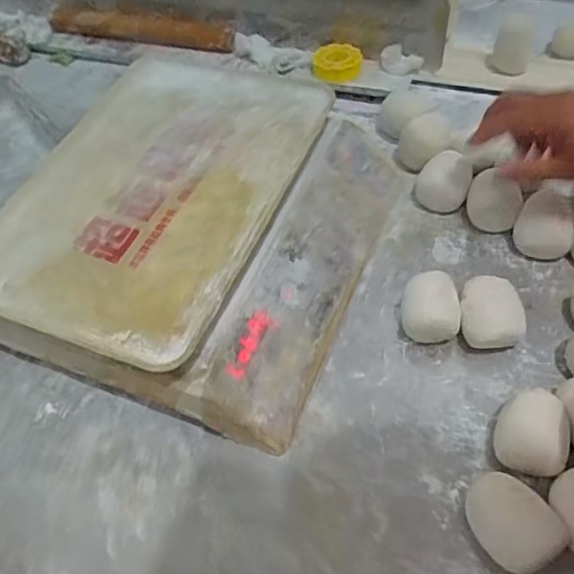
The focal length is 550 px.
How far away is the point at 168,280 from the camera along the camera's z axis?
0.445 m

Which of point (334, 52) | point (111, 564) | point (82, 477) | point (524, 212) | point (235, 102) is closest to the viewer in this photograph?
point (111, 564)

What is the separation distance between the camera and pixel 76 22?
2.727 feet

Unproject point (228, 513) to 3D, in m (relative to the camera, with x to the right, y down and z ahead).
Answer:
(-0.046, 0.177, 0.427)

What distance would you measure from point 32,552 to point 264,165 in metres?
0.370

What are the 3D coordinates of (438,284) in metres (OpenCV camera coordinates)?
(0.132, -0.002, 0.470)

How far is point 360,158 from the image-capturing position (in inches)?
22.07

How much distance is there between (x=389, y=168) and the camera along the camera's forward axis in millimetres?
595

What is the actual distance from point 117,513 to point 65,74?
0.623 m

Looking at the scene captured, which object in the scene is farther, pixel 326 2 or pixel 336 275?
pixel 326 2

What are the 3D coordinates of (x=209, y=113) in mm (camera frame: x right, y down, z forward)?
(-80, -179, 568)

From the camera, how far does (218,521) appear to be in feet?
1.391

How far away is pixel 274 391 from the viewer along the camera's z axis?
0.440 meters

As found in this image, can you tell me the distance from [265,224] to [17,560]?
0.327 meters

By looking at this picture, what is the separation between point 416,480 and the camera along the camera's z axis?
42.3cm

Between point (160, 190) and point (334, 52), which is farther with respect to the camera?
point (334, 52)

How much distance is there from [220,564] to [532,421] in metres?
0.257

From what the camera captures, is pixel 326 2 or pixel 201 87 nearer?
pixel 201 87

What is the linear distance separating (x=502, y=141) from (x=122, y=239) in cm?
34.2

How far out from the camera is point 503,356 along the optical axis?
0.472 meters

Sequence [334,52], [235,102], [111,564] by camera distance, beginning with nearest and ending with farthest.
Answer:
[111,564] < [235,102] < [334,52]

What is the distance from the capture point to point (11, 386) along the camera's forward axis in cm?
51.0

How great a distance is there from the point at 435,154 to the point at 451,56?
20.8 centimetres
